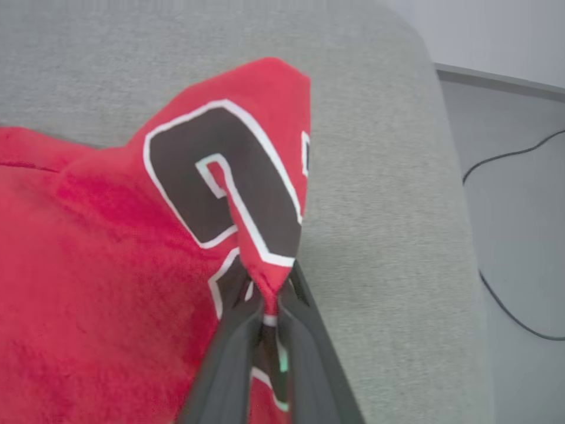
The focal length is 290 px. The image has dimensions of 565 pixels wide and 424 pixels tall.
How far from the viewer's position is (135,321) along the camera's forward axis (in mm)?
165

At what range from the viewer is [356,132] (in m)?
0.240

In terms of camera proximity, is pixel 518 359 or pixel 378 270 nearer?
pixel 378 270

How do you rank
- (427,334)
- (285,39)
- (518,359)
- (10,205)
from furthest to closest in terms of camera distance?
1. (518,359)
2. (285,39)
3. (427,334)
4. (10,205)

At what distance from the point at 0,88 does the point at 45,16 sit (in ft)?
0.275

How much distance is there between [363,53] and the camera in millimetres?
251

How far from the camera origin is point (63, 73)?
8.38 inches

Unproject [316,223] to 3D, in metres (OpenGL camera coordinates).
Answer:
(0.026, -0.009, -0.226)

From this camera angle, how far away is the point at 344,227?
22.7 cm

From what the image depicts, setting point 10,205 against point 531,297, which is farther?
point 531,297

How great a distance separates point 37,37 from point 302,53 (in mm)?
228

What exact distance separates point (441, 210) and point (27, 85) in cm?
32.6

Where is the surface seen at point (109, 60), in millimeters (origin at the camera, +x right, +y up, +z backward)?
(-142, 125, -227)

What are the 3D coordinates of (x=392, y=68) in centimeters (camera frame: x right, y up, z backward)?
(9.2, 12.1, -24.8)

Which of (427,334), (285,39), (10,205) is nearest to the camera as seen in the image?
(10,205)

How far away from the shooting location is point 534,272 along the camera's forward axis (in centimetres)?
69.1

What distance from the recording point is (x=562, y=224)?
73.7 centimetres

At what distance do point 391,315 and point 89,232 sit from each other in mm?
212

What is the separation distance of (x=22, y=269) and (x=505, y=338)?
827 mm

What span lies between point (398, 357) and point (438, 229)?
95mm

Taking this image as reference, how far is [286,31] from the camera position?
0.293 meters

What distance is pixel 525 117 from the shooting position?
0.780 metres

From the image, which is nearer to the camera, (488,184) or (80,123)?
(80,123)
